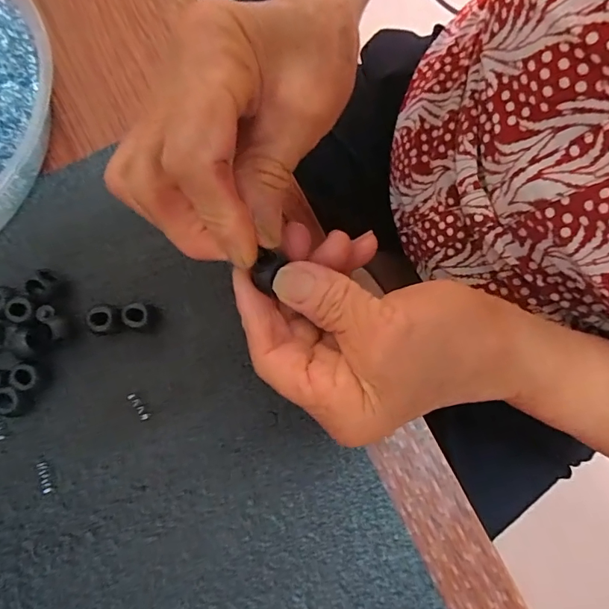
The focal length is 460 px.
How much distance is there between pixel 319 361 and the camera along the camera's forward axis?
183 millimetres

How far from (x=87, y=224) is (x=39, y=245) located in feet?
0.10

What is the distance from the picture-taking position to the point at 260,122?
0.17m

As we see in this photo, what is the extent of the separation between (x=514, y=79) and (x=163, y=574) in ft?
1.04

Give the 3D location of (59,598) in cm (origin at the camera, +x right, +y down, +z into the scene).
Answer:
(-12.6, 15.1, 23.2)

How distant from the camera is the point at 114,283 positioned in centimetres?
25.7

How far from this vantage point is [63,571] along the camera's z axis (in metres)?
0.23

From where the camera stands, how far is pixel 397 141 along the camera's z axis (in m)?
0.36

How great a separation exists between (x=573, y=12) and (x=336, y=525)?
0.27 metres

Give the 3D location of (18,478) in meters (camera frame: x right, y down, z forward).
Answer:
(-0.153, 0.093, 0.242)

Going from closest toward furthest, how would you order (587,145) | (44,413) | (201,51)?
(201,51), (587,145), (44,413)

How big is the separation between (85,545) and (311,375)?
0.544 feet

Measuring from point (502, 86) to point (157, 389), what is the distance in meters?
0.25

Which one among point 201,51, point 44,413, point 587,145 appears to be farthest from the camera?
point 44,413

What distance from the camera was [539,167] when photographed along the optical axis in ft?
0.79

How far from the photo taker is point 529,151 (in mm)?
244

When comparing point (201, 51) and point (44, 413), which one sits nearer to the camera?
point (201, 51)

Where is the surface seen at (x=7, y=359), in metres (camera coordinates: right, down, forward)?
(-0.166, 0.031, 0.252)

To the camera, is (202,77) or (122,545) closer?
(202,77)

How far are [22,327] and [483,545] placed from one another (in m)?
0.28

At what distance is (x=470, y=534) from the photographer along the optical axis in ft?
0.82

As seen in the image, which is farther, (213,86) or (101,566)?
(101,566)

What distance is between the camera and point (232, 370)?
0.830ft
